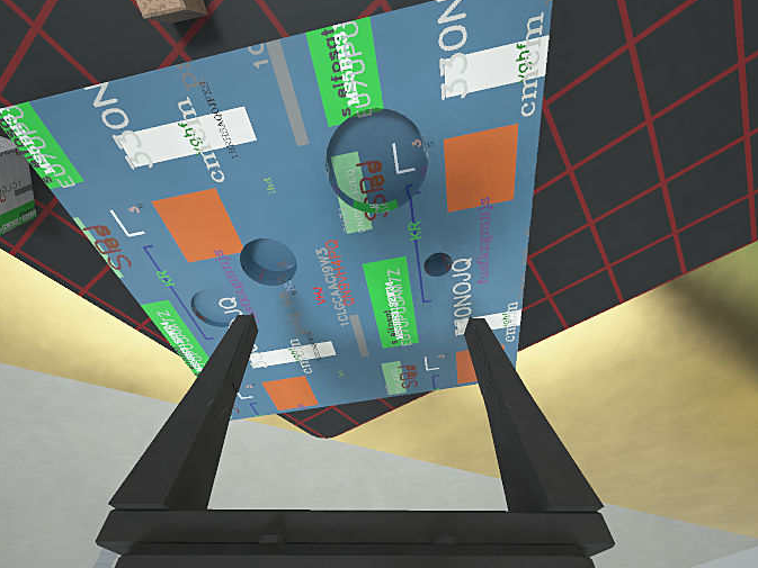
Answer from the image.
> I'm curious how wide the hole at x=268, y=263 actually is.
~1 inch.
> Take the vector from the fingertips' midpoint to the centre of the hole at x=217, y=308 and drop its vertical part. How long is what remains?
~3 inches.
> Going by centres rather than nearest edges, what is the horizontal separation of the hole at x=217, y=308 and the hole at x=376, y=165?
~4 inches.
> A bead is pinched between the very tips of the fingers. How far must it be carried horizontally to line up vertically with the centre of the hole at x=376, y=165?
~2 inches.
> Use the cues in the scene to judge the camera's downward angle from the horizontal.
~54°.
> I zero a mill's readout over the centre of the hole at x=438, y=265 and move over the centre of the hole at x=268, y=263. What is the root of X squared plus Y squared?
~3 inches.
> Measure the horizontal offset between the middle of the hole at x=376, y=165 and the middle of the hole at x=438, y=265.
~2 inches.
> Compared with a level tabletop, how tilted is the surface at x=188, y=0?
~89°.
